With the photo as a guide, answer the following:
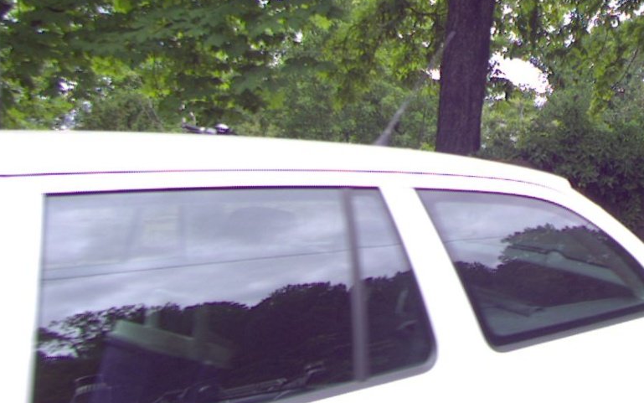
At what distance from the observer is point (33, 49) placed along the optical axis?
9.31m

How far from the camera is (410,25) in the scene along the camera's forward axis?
1235cm

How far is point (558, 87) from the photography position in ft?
133

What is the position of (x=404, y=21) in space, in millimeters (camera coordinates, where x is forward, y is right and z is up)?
(11147, 1134, 2350)

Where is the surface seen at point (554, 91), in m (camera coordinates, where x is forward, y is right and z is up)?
(36.33, 10.55, 4.74)

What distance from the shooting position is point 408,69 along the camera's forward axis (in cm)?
1283

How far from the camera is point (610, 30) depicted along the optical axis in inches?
475

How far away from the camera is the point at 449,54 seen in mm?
8496

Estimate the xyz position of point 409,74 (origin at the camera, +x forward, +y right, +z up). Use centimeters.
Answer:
(1265, 138, 188)

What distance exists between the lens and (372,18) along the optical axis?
37.6ft

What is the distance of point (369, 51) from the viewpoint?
12.0 meters

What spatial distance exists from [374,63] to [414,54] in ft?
2.13

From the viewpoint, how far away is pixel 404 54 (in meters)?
12.7

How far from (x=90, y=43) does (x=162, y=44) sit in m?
0.96
